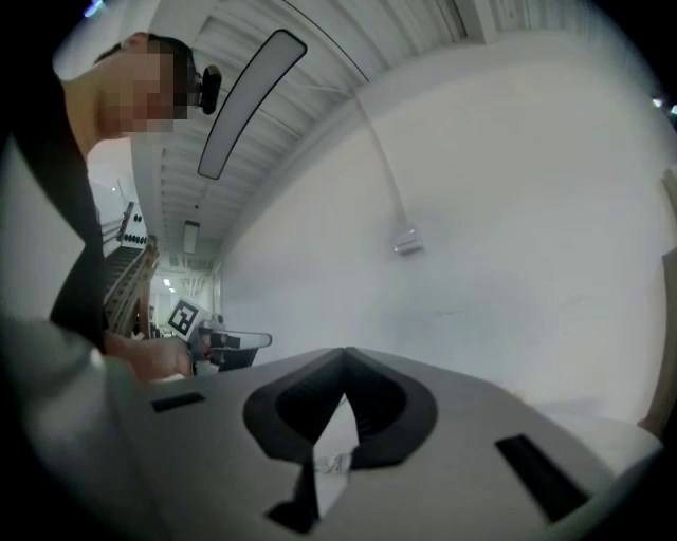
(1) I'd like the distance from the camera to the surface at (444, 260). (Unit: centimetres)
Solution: Depth: 47 centimetres.
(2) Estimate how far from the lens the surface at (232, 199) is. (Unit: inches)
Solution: Somewhere near 72 inches.
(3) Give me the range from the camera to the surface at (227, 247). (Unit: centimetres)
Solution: Roughly 234 centimetres.
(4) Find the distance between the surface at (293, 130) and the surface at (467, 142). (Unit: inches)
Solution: Close to 55 inches.
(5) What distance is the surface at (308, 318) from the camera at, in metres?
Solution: I'd estimate 0.85 metres.
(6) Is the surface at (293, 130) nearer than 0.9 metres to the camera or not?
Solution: no
